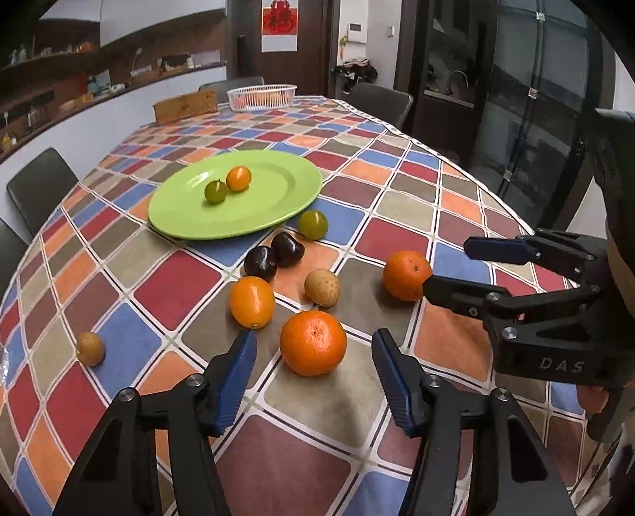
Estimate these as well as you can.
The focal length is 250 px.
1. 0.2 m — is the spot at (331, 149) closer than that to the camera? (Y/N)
N
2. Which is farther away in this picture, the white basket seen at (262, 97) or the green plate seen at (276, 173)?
white basket
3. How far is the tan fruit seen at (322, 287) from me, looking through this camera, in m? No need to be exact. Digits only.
0.17
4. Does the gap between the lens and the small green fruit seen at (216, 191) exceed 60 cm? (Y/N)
N
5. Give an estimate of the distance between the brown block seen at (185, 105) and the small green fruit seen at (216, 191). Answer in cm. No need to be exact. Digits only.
77
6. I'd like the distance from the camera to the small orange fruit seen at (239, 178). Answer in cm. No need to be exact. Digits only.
28
